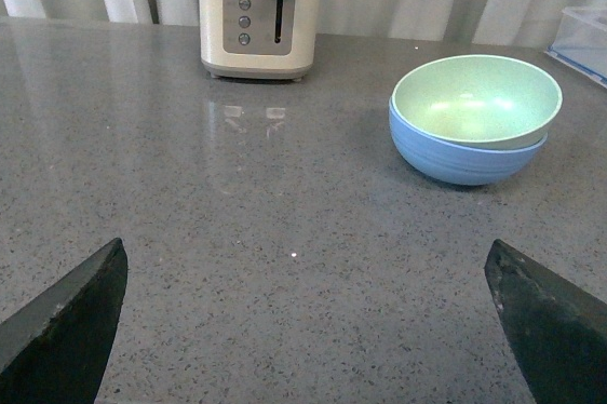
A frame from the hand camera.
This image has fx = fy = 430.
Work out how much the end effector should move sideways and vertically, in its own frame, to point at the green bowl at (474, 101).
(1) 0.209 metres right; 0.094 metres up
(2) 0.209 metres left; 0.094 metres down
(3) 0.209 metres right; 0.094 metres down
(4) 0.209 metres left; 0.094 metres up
(3)

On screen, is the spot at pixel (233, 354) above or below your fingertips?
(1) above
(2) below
(2)

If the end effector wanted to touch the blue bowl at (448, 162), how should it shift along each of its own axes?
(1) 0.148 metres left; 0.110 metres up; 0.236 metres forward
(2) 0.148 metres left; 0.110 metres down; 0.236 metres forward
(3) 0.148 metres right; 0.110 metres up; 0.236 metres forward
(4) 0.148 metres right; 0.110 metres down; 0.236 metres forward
(4)

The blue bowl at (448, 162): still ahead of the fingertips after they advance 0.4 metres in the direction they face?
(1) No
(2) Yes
(1)

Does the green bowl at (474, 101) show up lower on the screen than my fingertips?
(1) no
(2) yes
(1)

